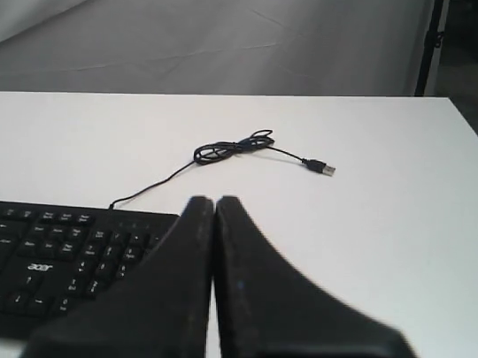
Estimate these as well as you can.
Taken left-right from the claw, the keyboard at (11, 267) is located 177 mm to the left.
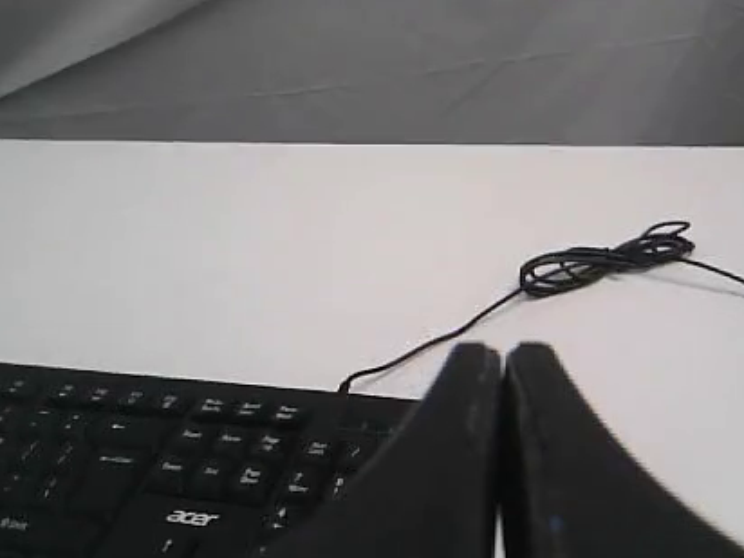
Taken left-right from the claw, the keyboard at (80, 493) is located 177 mm to the left.
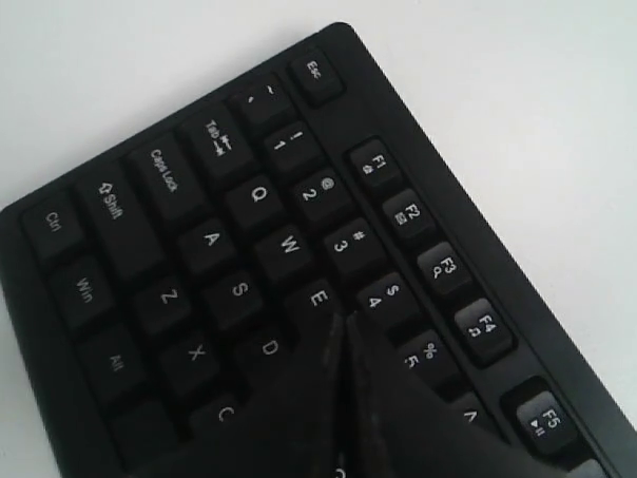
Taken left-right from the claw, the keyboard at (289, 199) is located 15 mm to the left.
